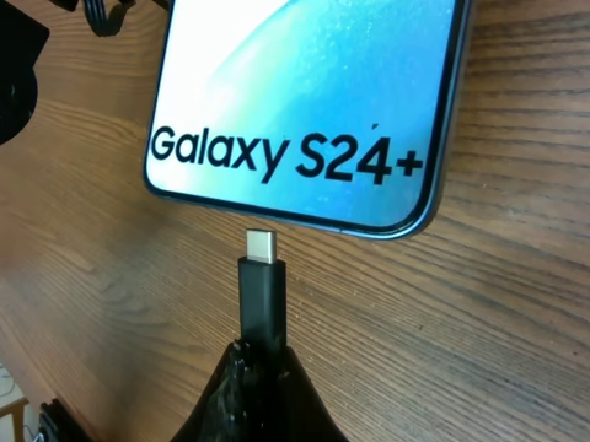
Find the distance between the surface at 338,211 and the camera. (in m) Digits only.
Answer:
0.081
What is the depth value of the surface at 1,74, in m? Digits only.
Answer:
0.154
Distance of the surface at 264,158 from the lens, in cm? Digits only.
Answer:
8.7
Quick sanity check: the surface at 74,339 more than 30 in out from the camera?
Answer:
No
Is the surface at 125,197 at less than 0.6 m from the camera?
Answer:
Yes
